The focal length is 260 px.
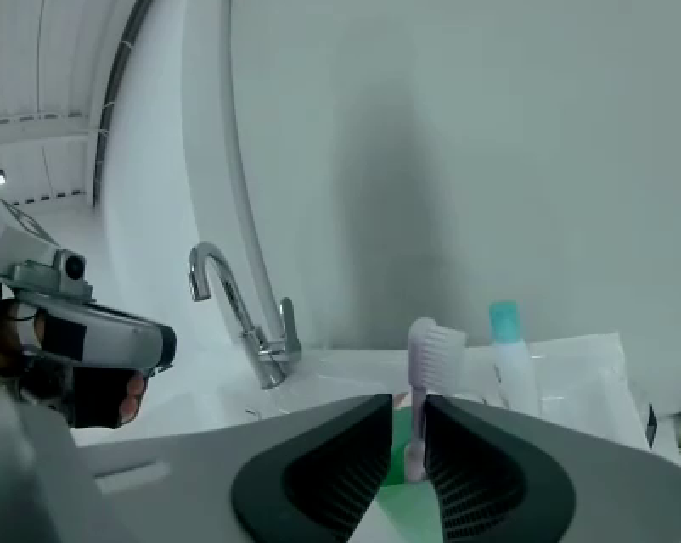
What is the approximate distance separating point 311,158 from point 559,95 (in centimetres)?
49.9

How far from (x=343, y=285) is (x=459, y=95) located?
1.465 feet

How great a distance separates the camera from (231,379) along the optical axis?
1.795 feet

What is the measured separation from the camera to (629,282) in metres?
0.241

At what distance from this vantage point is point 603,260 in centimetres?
26.4

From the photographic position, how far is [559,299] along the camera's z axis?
0.322m

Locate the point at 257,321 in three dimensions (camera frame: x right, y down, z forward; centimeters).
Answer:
(-23.8, 13.9, 73.6)

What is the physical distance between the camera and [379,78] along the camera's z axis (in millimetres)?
428

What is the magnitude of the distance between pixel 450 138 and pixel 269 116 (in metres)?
0.488

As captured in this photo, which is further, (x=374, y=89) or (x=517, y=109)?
(x=374, y=89)

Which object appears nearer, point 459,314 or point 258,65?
point 459,314

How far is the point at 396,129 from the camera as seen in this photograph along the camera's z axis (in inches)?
16.99

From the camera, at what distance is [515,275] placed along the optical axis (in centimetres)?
36.2

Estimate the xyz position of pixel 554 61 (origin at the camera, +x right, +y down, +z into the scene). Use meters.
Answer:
(0.302, -0.338, 0.238)

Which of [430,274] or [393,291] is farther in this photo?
[393,291]

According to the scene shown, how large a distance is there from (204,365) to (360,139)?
69.3cm

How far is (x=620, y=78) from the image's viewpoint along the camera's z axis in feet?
0.585

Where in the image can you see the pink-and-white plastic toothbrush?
(433, 350)
